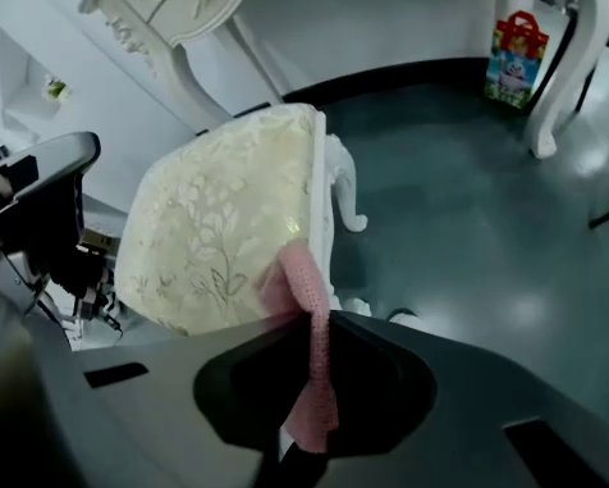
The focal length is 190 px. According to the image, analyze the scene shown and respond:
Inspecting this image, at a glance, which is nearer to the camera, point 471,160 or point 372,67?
point 471,160

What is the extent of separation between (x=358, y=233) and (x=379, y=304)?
197 mm

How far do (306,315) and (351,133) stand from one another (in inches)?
27.83

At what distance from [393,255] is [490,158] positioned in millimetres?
437

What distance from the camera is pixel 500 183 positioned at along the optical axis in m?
0.36

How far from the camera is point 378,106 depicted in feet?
2.00

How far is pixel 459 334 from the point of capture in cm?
35.2

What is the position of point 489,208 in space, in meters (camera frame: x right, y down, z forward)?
(0.488, -0.082, 0.374)

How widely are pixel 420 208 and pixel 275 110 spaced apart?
456 millimetres

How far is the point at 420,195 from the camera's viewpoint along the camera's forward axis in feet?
1.54

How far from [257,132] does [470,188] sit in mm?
560

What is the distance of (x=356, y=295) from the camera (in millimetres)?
490

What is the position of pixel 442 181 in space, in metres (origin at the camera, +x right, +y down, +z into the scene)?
(0.390, -0.172, 0.449)

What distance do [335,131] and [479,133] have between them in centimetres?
52.0

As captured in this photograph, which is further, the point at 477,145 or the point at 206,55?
the point at 206,55

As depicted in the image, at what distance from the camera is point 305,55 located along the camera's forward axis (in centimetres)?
53.1

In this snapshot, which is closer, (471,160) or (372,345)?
(372,345)

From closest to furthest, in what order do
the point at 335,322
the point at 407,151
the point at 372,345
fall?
the point at 372,345, the point at 335,322, the point at 407,151

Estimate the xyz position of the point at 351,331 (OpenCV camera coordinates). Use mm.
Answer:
(21, 41, 85)

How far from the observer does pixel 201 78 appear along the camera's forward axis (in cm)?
63.0

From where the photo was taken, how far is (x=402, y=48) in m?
0.43

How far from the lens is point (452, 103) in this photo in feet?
1.56

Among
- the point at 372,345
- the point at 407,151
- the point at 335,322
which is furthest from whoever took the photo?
the point at 407,151
